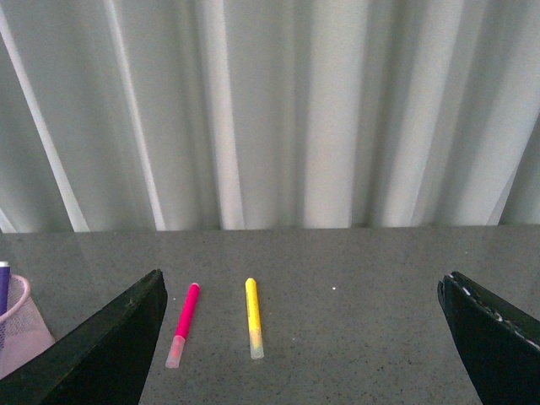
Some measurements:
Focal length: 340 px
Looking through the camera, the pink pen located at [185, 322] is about 443 millimeters away.
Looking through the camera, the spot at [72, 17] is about 503 millimeters away.
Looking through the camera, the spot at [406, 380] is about 377 millimeters away.
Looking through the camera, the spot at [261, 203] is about 662 millimeters away.
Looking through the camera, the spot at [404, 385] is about 371 millimeters away.
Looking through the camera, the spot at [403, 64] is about 541 millimeters away.
